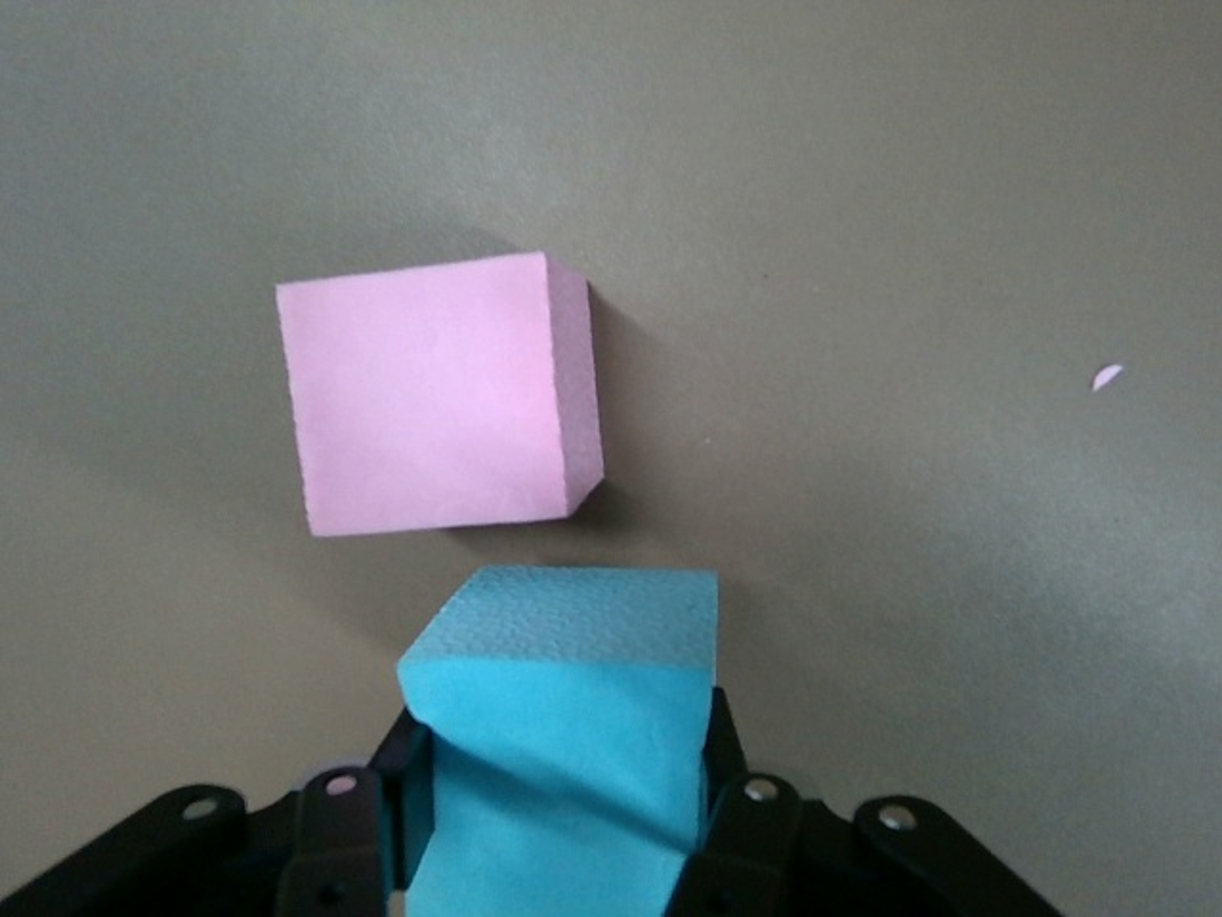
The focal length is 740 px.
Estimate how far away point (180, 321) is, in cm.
23.3
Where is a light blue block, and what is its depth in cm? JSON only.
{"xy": [564, 736], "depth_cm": 13.2}
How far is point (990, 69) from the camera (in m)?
0.199
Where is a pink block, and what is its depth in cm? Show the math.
Location: (436, 417)
Edges: (428, 266), (461, 526)
Size in pixels = sqrt((461 - 428)**2 + (526 - 266)**2) = 262 px
Real size ~ 5.9 cm
Distance from the camera = focal length * real size / size in pixels = 740 * 5.9 / 262 = 16.7 cm
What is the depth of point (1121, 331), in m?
0.205
